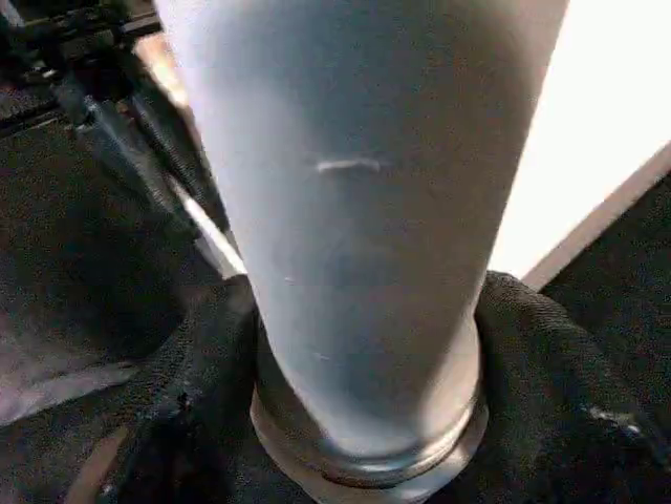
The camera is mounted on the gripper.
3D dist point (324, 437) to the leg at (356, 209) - 5 cm
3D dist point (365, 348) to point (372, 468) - 3 cm
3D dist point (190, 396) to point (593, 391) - 6 cm
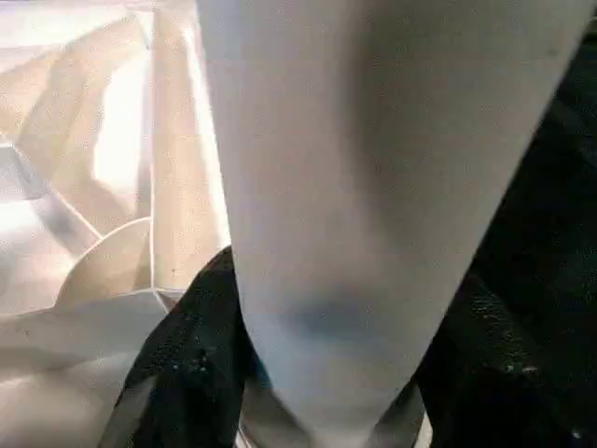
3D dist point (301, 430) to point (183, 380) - 4 cm
